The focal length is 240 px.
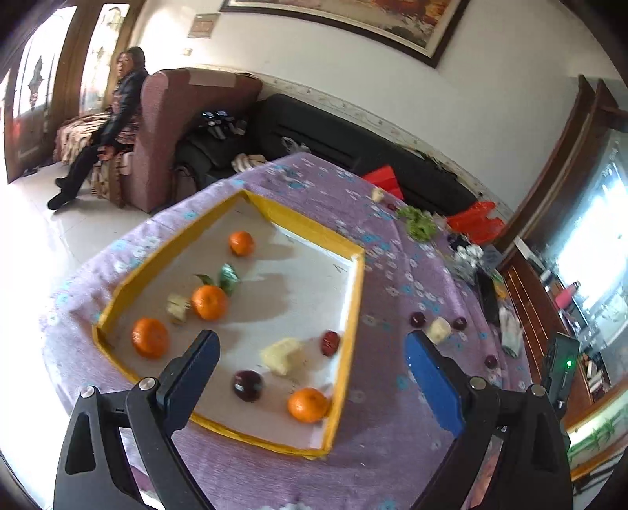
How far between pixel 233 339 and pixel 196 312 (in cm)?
4.7

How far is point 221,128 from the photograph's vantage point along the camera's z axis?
1196mm

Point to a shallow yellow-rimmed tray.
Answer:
(347,305)

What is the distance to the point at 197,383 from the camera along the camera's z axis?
0.08 m

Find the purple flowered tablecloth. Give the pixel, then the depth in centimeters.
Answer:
[392, 274], 43.9 centimeters

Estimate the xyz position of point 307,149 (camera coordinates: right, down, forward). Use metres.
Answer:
(-0.032, -0.667, 1.297)

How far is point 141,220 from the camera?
121.4 cm

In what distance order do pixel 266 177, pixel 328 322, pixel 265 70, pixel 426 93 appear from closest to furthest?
pixel 328 322
pixel 266 177
pixel 426 93
pixel 265 70

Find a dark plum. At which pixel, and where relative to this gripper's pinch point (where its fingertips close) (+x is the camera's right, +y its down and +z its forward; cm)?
(248, 385), offset (-5.5, 6.9, 5.2)

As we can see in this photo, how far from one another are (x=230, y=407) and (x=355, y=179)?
0.73 m

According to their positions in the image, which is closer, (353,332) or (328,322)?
(353,332)

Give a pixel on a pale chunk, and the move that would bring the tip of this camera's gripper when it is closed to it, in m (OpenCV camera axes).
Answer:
(438, 330), offset (0.202, 0.071, 0.208)

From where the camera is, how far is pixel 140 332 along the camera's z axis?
0.528 ft

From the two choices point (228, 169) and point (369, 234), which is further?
point (228, 169)

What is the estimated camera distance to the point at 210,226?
0.32m

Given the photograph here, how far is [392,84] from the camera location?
4.297ft

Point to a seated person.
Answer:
(114,117)

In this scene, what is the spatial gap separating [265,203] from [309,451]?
0.34 m

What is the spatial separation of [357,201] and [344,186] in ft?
0.25

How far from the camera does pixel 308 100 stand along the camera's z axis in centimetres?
152.2

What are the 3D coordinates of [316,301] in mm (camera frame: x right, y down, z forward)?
(6, 49, 317)

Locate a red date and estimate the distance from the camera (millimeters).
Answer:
(330, 342), 258 millimeters

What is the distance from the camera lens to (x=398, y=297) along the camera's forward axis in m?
0.40
